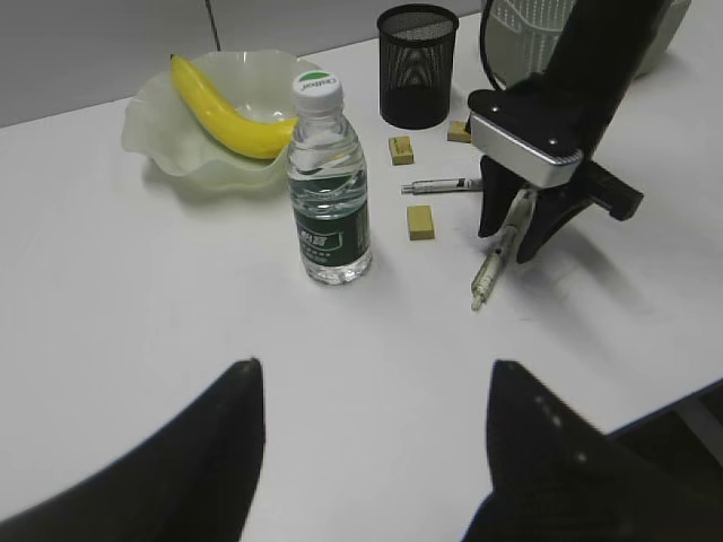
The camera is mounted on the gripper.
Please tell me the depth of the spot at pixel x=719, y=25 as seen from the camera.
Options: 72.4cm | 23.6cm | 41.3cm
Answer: 72.4cm
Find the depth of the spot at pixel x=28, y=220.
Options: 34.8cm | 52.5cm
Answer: 52.5cm
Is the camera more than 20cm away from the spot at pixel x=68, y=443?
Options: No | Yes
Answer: Yes
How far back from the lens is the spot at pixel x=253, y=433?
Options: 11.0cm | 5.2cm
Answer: 11.0cm
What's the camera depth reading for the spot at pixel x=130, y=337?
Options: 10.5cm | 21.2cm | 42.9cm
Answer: 42.9cm
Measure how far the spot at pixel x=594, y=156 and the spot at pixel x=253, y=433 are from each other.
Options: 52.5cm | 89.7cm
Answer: 52.5cm
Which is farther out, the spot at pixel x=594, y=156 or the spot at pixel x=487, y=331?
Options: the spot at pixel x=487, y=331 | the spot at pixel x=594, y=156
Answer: the spot at pixel x=594, y=156
